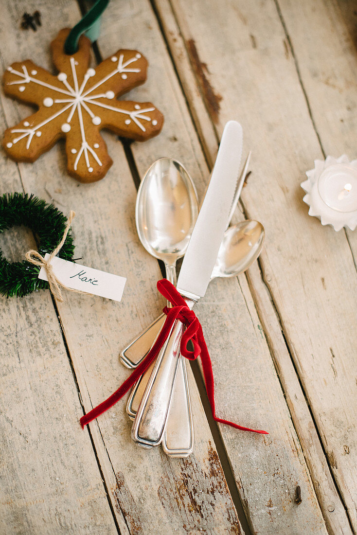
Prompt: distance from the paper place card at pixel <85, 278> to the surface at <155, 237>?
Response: 5.8 cm.

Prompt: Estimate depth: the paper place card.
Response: 30.7 cm.

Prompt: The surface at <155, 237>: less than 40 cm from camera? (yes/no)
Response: Yes.

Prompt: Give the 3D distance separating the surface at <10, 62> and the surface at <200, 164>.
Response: 17.2 cm.

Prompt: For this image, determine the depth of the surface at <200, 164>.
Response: 34.4 cm.

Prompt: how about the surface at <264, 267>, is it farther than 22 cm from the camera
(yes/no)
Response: Yes.

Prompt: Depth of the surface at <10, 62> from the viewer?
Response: 34.4 cm.

